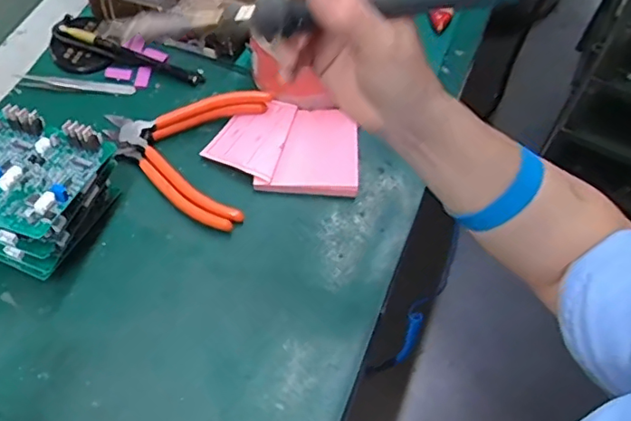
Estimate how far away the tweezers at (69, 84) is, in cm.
52.6
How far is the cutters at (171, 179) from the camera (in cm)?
47.4
